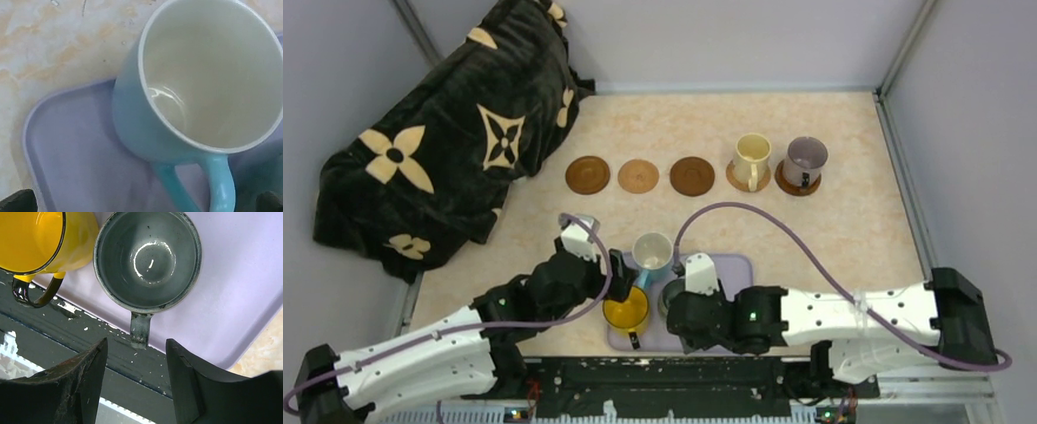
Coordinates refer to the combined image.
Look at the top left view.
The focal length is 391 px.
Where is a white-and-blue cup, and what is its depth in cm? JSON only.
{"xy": [203, 81], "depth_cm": 25.5}
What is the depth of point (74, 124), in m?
0.27
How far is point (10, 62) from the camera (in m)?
0.27
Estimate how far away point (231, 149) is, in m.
0.18
